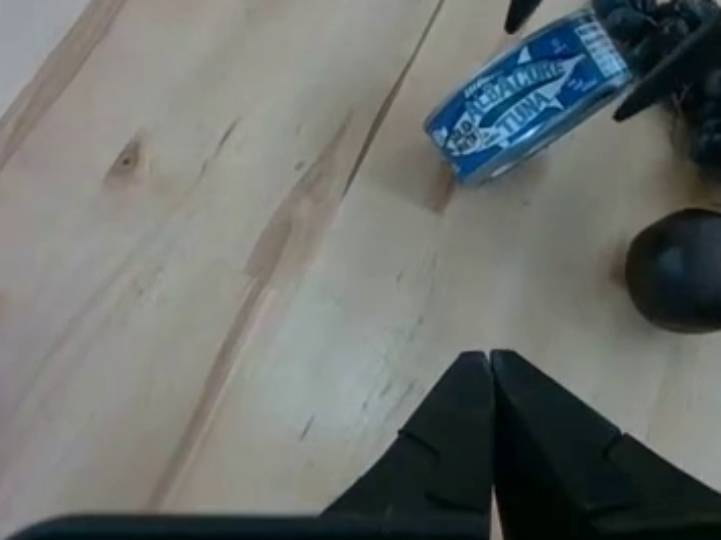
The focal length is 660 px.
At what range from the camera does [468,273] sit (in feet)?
0.971

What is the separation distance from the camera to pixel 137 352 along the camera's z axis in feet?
0.855

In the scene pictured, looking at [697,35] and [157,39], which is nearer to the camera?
[697,35]

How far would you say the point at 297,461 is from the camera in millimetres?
263

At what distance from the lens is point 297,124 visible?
29.5 centimetres

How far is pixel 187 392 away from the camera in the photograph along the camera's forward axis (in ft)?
0.856

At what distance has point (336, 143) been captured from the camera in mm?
297

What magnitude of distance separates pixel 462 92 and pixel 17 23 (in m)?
0.183

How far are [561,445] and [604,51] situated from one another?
208 millimetres

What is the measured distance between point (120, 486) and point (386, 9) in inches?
9.38

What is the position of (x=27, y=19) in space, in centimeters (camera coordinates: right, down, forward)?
(-13.5, -10.2, 28.0)

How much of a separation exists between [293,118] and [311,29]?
0.152 feet

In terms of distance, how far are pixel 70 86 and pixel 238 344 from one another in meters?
0.125

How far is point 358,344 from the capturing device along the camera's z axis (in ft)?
0.914

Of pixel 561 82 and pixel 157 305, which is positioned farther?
pixel 157 305

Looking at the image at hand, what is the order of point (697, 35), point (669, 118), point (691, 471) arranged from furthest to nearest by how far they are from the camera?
1. point (669, 118)
2. point (691, 471)
3. point (697, 35)

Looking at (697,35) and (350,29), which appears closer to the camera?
(697,35)

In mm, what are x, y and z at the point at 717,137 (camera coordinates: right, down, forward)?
(180, -67, 312)

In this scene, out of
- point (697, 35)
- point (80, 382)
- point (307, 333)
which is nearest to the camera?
point (697, 35)

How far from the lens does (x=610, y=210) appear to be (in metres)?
0.320

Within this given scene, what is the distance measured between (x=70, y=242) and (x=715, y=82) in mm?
309

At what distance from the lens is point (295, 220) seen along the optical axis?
285 mm

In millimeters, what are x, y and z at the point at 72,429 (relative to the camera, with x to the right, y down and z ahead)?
(-104, 58, 250)
